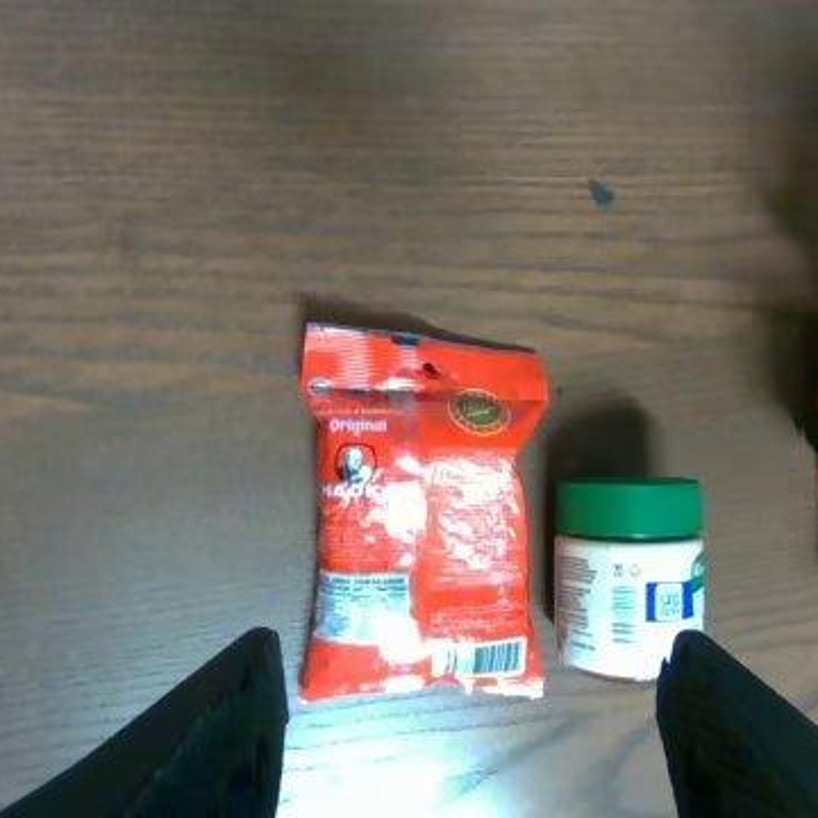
Prompt: How far must I translate sideways so my jaws align with the green ribbed lid at [610, 507], in m? Roughly is fine. Answer in a sentence.
Response: Centering the tool tip on the green ribbed lid at [610, 507] calls for a sideways translation of 0.06 m right.

Prompt: fingertips—the barcode at [489, 657] distance, in m? Roughly is fine. Answer in a sentence.
Response: The gap from the gripper tips to the barcode at [489, 657] is around 0.25 m.

Prompt: gripper to the thin red crinkly packet at [428, 405]: go left or go right? Answer in a sentence.
Response: To reach the thin red crinkly packet at [428, 405], the hand has to go left.

Prompt: how far in front of the tool tip is the thin red crinkly packet at [428, 405], along the approach
Measure in m. Roughly is fine. Answer in a sentence.
Response: In the gripper's forward direction, the gap from the tips to the thin red crinkly packet at [428, 405] measures 0.22 m.

Prompt: How far away along the pointing direction is the green ribbed lid at [610, 507] from the gripper fingertips, in m? Roughly is fine. Answer in a sentence.
Response: The along-axis distance from the fingertips to the green ribbed lid at [610, 507] works out to 0.20 m.

